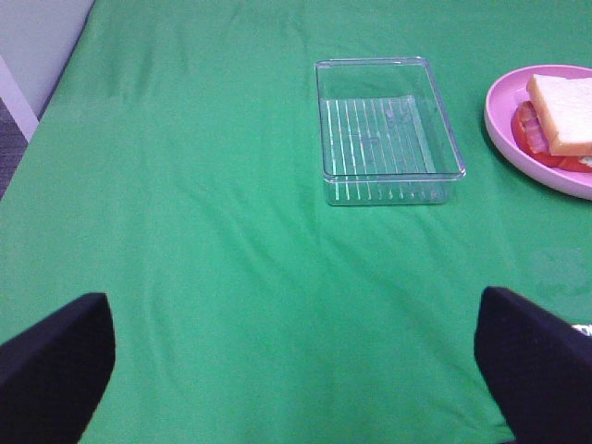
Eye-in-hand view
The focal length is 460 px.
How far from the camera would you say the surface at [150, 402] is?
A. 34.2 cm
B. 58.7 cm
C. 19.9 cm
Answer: A. 34.2 cm
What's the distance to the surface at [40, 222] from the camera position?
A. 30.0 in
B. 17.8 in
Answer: B. 17.8 in
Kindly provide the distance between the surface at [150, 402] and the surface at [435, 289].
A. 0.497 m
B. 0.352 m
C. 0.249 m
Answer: C. 0.249 m
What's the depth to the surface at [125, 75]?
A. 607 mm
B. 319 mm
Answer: A. 607 mm
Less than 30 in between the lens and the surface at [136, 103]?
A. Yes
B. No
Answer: A. Yes
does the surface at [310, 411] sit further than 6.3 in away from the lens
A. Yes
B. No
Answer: A. Yes
